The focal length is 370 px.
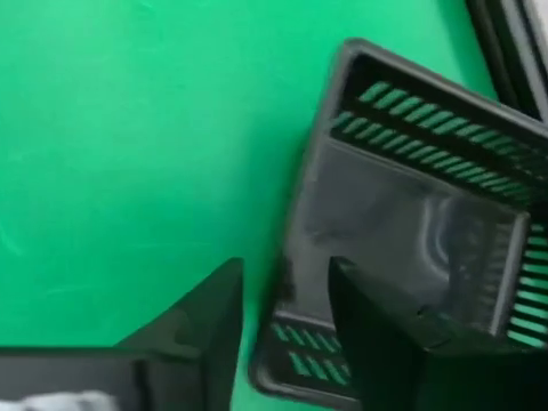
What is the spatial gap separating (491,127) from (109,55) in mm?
136

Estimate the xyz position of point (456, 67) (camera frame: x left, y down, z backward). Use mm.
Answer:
(-87, -66, -184)

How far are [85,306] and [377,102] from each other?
0.123m

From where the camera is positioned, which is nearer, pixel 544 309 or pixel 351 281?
pixel 351 281

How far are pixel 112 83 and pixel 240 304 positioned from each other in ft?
0.325

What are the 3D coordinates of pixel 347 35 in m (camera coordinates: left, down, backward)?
(-0.032, -0.075, -0.167)

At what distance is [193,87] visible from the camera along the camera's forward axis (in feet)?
0.475

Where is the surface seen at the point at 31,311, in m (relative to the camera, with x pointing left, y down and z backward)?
(0.085, 0.037, -0.124)

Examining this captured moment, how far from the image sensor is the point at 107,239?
133mm

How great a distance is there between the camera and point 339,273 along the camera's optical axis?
0.096 meters

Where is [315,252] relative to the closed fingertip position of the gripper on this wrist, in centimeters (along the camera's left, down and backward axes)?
(-1.4, 0.0, -4.7)

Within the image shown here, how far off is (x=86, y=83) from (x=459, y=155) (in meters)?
0.144

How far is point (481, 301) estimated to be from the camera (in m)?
0.177

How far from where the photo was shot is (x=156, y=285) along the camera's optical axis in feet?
0.450

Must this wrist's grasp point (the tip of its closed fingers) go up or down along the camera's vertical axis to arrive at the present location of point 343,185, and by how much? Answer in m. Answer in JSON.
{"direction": "up", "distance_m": 0.028}

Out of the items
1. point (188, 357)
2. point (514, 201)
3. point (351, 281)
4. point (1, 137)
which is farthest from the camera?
point (514, 201)

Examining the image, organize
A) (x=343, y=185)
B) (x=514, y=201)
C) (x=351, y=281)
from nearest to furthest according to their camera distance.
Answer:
(x=351, y=281) < (x=343, y=185) < (x=514, y=201)

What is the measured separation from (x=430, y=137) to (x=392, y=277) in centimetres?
6.1

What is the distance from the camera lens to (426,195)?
0.171 m

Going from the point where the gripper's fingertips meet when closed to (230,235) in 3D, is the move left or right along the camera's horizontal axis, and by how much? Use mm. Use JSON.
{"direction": "left", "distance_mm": 21}

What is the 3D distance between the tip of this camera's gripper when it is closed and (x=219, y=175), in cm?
5.4

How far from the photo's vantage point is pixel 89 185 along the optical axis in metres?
0.131

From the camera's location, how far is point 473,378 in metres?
0.049

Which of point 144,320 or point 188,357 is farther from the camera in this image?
point 144,320

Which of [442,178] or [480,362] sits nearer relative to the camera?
[480,362]

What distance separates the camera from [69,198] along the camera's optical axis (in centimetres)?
12.9

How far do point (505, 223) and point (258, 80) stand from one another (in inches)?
5.32
